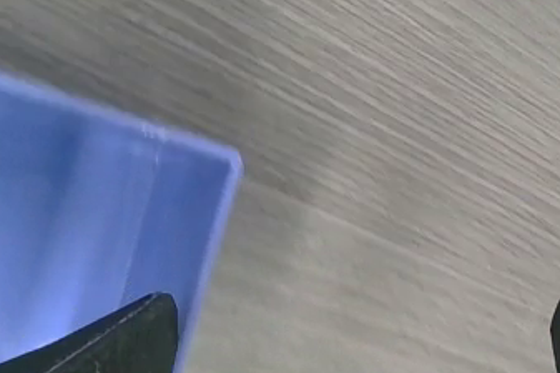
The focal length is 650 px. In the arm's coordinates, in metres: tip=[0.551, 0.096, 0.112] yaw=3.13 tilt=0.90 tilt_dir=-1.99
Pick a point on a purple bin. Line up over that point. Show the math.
Purple bin: at (7, 215)
Where the gripper would land: (248, 264)
Error right in the picture ≈ -0.074 m
Error up in the picture ≈ 0.018 m
Picture right, in the arm's axes = (cos(yaw), sin(yaw)) = (cos(3.13), sin(3.13)) = (-1.000, 0.012)
Picture up, in the arm's axes = (-sin(yaw), cos(yaw)) = (-0.012, -1.000)
Move = error right · picture right + error up · picture up = -0.074 · (-1.000, 0.012) + 0.018 · (-0.012, -1.000) = (0.074, -0.019) m
New position = tip + move = (0.551, 0.096) + (0.074, -0.019) = (0.625, 0.077) m
Distance to move = √(0.074² + (-0.019)²) = 0.076 m
Lined up before the move (within 0.02 m)? 0.076 ≥ 0.02, so no
